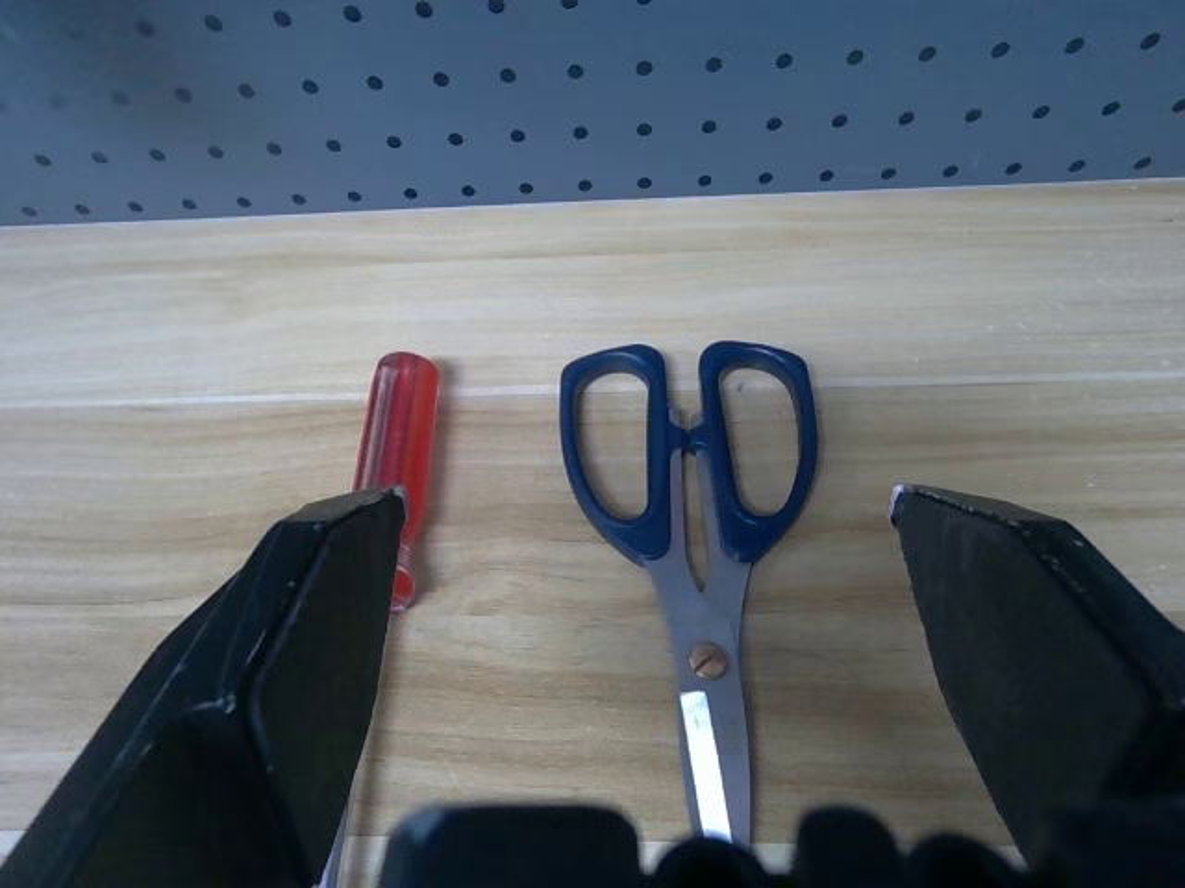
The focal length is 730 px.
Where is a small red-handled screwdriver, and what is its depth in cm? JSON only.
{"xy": [402, 435], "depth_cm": 22.4}
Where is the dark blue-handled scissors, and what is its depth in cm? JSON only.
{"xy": [730, 515], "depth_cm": 21.1}
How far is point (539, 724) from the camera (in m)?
0.194
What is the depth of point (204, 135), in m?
0.277
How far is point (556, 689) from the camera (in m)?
0.198
